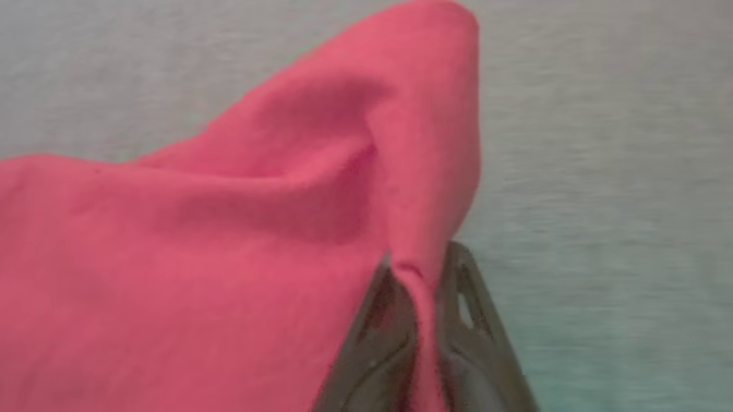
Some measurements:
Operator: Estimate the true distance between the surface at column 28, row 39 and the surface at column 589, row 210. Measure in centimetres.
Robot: 22.8 cm
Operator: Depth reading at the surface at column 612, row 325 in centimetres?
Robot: 13.6 cm
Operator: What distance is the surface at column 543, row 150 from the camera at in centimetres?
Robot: 16.4 cm
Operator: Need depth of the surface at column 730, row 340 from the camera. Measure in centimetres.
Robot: 13.0 cm
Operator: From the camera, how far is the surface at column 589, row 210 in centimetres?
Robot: 15.2 cm
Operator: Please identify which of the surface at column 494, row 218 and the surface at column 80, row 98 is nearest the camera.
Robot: the surface at column 494, row 218
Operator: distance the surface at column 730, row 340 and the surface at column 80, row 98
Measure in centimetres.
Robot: 22.5 cm
